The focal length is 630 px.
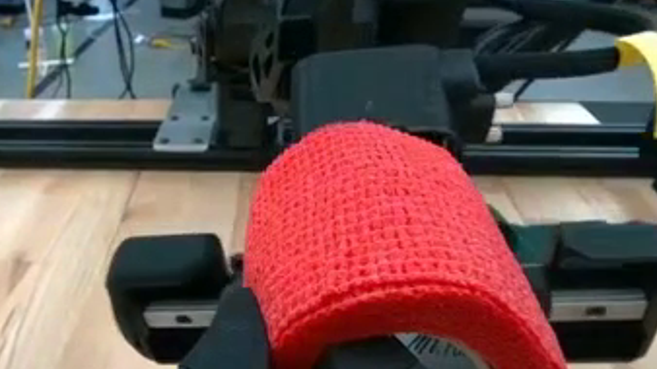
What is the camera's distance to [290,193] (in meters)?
0.11

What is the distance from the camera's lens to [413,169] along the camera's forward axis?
113mm

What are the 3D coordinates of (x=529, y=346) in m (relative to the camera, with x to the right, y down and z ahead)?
(0.028, 0.023, 0.093)

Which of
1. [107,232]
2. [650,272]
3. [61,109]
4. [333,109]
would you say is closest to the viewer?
[333,109]

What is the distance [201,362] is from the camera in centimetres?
7.2

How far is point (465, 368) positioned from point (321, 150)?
0.05 m

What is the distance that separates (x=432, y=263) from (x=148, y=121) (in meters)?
0.57

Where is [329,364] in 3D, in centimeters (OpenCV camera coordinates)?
(0.0, 2.2, 7.7)

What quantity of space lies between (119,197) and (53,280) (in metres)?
0.12

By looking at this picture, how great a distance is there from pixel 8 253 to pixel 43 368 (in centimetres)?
13.4

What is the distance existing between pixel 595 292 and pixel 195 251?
132 millimetres

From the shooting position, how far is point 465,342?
0.09 meters

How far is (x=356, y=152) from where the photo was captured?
0.382 feet

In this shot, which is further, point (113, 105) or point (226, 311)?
point (113, 105)

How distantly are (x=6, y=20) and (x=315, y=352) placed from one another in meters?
4.93

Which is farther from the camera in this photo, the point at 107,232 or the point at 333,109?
the point at 107,232

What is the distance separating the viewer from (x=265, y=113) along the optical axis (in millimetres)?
560

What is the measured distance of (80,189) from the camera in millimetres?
526

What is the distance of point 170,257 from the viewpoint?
21.3 cm

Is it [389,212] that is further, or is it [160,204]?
[160,204]

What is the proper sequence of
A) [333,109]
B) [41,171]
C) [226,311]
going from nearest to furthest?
[226,311], [333,109], [41,171]

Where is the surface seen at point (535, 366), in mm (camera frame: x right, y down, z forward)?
(29, 26, 95)

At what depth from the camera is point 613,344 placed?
0.23 meters
